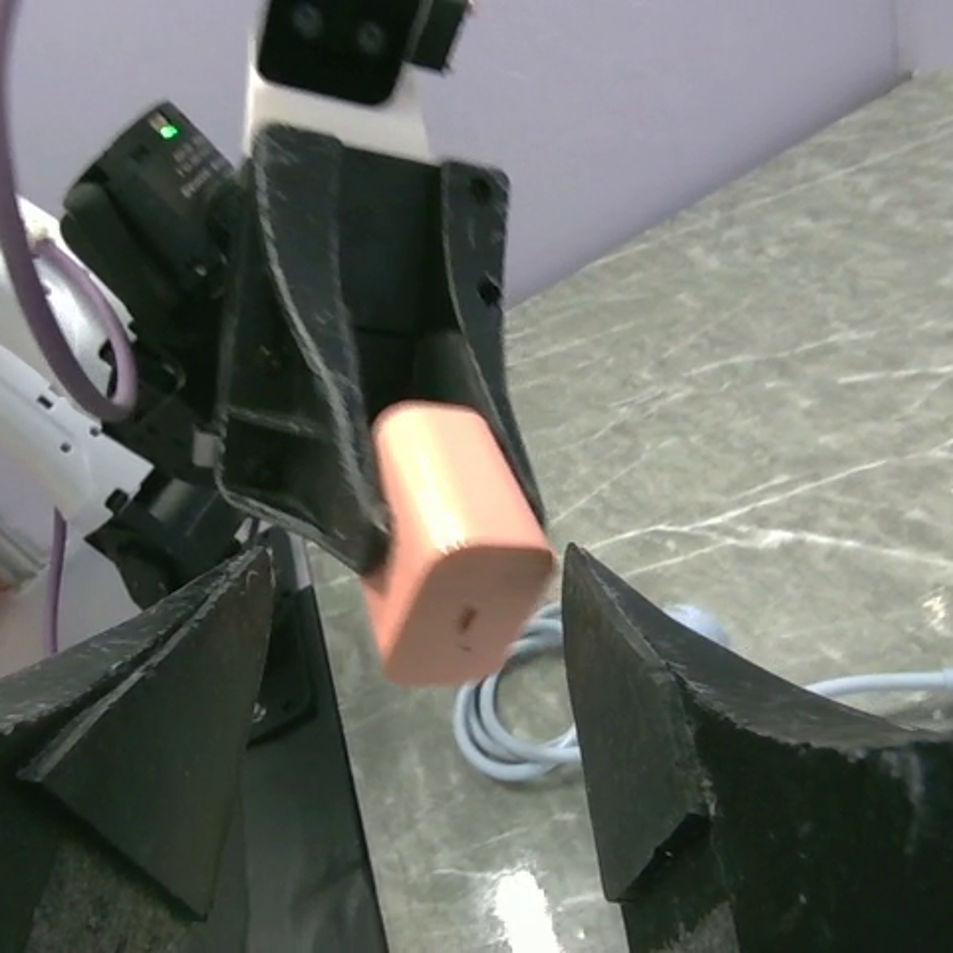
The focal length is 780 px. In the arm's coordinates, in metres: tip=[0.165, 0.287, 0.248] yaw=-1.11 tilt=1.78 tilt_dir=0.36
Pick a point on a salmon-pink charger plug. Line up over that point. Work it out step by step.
Salmon-pink charger plug: pixel (457, 586)
Going straight down, the gripper lands at: (411, 568)
Gap right in the picture ≈ 0.009 m
Gap up in the picture ≈ -0.005 m
Picture right, in the arm's axes = (cos(yaw), sin(yaw)) = (cos(-1.11), sin(-1.11)) = (0.445, -0.896)
Picture up, in the arm's axes = (-sin(yaw), cos(yaw)) = (0.896, 0.445)
Move = gap right × picture right + gap up × picture up = 0.009 × (0.445, -0.896) + (-0.005) × (0.896, 0.445) = (0.000, -0.010) m
Goal = tip + move = (0.165, 0.287) + (0.000, -0.010) = (0.165, 0.277) m
Distance to move = √(0.000² + (-0.010)²) = 0.010 m
Lined up already (within 0.02 m)? 0.010 < 0.02, so yes
